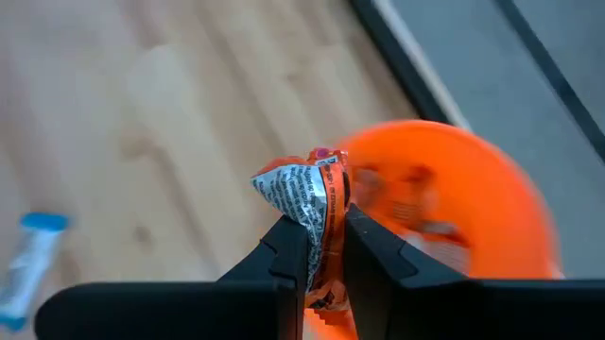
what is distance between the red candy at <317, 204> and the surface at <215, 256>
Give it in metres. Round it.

0.21 m.

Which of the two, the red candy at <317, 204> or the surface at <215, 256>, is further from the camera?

The surface at <215, 256>.

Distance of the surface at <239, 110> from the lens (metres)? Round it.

0.29 m.

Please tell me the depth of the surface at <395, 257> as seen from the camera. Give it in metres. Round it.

0.07 m.

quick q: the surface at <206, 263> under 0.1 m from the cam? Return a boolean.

False

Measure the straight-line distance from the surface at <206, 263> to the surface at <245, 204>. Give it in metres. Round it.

0.06 m.

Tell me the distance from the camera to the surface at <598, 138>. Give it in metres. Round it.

1.26 m.

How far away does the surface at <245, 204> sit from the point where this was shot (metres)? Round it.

0.28 m.

